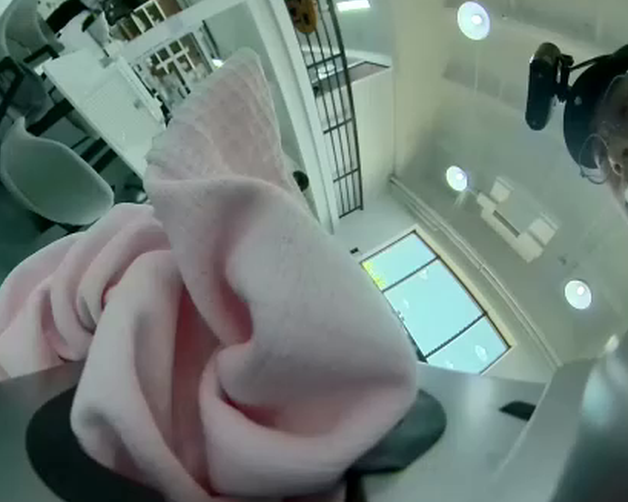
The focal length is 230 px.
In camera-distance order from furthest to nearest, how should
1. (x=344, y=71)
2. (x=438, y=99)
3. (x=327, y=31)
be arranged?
1. (x=438, y=99)
2. (x=344, y=71)
3. (x=327, y=31)

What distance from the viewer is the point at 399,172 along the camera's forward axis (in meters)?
6.09

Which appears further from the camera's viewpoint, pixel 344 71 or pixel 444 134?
pixel 444 134

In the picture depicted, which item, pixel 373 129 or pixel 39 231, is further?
pixel 373 129

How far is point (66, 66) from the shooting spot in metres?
0.40

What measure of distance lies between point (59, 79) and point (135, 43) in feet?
8.36

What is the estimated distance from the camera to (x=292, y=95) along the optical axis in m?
3.21

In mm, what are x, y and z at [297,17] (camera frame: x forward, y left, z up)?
(2675, -14, 3595)

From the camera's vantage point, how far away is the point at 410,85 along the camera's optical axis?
168.99 inches

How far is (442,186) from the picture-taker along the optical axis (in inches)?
238.96

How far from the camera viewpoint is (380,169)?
5858 mm

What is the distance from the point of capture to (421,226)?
5.93 m

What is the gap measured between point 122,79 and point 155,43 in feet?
8.43

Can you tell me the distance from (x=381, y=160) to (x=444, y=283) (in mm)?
3200

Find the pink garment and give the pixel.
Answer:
(261, 343)

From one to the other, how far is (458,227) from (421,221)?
0.91 m

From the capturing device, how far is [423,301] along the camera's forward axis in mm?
5280

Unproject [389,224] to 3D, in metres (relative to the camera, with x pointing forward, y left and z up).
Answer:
(6.102, -1.934, 0.642)
